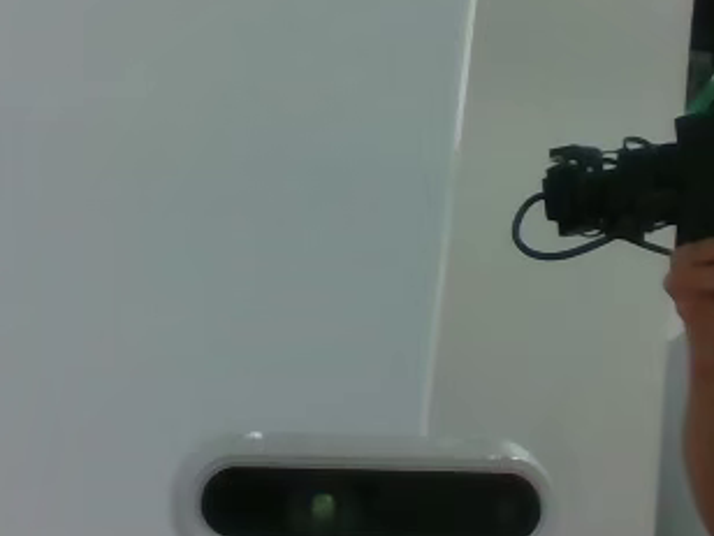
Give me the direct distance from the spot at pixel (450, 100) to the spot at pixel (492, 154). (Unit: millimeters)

I'd say 1197 mm.

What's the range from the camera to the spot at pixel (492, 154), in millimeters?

That's 2103 mm.

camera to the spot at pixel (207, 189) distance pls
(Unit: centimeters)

Its depth is about 89 cm.

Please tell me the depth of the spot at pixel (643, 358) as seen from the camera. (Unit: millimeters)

Approximately 1950 mm.

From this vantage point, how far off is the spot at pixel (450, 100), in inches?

Roughly 36 in.

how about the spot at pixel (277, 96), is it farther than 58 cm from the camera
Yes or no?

yes

